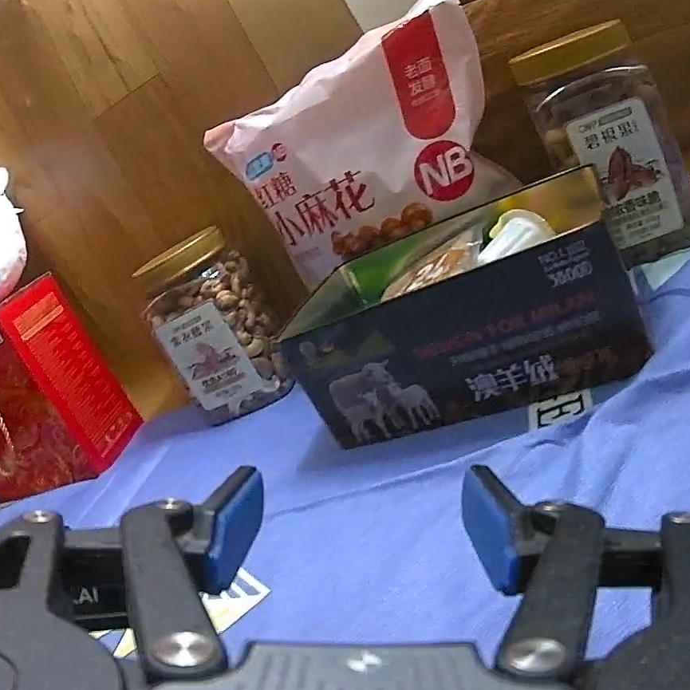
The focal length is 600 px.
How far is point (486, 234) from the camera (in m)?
0.381
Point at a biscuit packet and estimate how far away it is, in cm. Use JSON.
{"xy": [360, 159], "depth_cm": 41.4}
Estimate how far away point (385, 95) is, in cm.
40.3
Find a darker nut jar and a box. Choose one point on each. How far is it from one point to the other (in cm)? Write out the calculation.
Darker nut jar: at (214, 325), depth ≈ 47.3 cm
Box: at (27, 396), depth ≈ 50.4 cm
Difference across the image ≈ 21.1 cm
Depth difference = 50.4 − 47.3 = 3.1 cm
Straight-line distance = √(difference across the image² + depth difference²) = √(21.1² + 3.1²) = 21.3 cm
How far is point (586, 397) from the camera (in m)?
0.289
